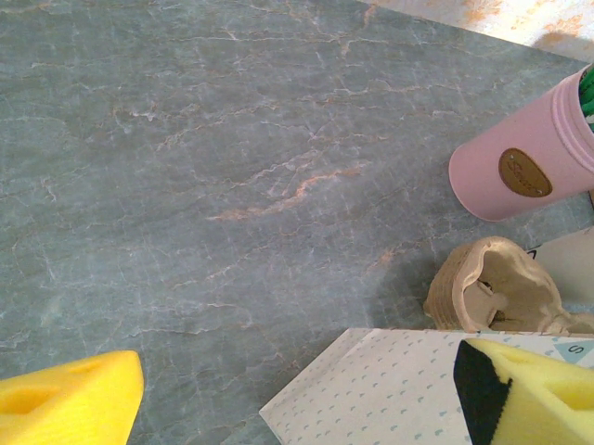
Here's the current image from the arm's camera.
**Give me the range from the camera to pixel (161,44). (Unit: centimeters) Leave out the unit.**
37.5

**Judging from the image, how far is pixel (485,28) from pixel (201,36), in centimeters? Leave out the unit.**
40.9

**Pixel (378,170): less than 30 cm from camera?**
no

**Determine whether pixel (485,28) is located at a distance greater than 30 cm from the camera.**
yes

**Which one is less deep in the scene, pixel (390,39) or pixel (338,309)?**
pixel (338,309)

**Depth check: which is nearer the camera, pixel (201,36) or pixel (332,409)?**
pixel (332,409)

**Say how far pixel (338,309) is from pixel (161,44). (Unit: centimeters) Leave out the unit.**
32.4

